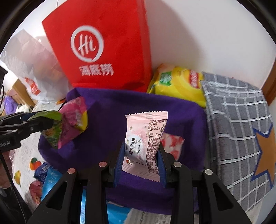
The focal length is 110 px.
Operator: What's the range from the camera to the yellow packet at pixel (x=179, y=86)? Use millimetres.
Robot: 221 millimetres.
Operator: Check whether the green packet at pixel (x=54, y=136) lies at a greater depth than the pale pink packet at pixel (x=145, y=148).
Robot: Yes.
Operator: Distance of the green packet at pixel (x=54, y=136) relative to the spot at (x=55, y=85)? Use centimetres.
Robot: 21 centimetres.
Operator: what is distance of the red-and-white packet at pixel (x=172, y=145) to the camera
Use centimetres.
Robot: 17 centimetres.
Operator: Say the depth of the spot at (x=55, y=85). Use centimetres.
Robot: 24 centimetres.
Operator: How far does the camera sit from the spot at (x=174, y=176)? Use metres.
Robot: 0.07 metres.
